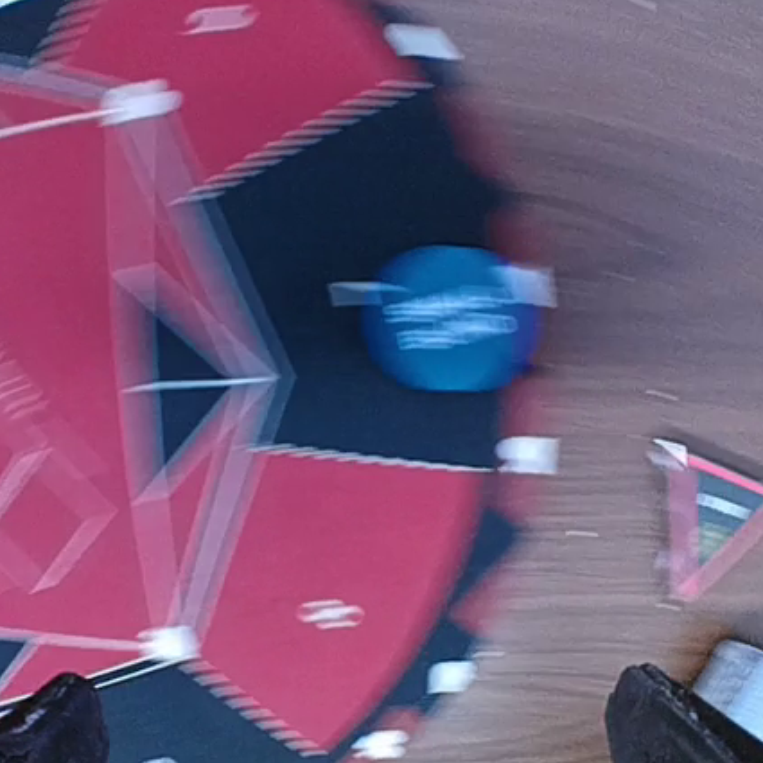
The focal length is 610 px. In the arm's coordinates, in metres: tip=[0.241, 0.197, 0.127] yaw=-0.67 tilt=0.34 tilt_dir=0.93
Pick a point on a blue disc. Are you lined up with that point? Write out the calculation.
Blue disc: at (444, 325)
Spot straight below the gripper: (358, 524)
Error right in the picture ≈ 0.029 m
Error up in the picture ≈ 0.068 m
Picture right, in the arm's axes = (cos(yaw), sin(yaw)) = (cos(-0.67), sin(-0.67)) = (0.784, -0.621)
Picture up, in the arm's axes = (-sin(yaw), cos(yaw)) = (0.621, 0.784)
Move = error right * picture right + error up * picture up = 0.029 * (0.784, -0.621) + 0.068 * (0.621, 0.784) = (0.065, 0.035) m
Goal = tip + move = (0.241, 0.197) + (0.065, 0.035) = (0.306, 0.232) m
Length of the move = sqrt(0.065^2 + 0.035^2) = 0.074 m
Lined up (within 0.02 m)? 0.074 >= 0.02, so no
